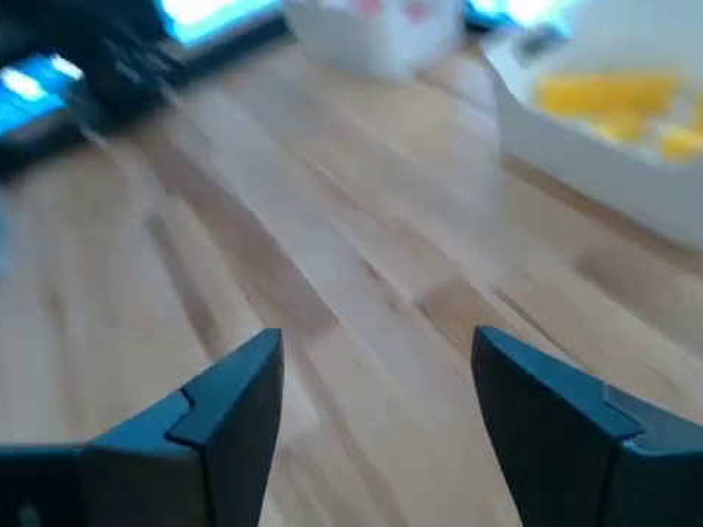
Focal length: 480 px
Using the camera on the wrist, should the hand be nudged up or down to point right at the smooth white plastic bin at x=382, y=43?
=> up
how far till the fingertips are even with the smooth white plastic bin at x=382, y=43
=> 42.7 centimetres
